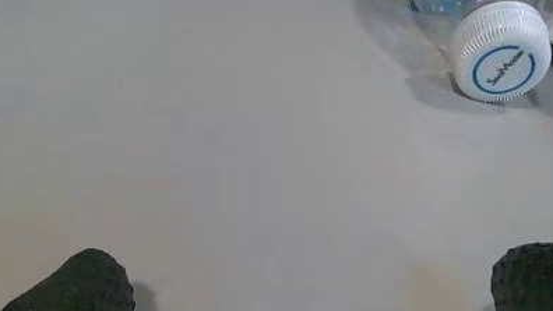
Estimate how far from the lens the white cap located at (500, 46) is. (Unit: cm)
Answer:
17.5 cm
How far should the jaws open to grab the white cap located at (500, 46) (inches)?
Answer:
1.1 in
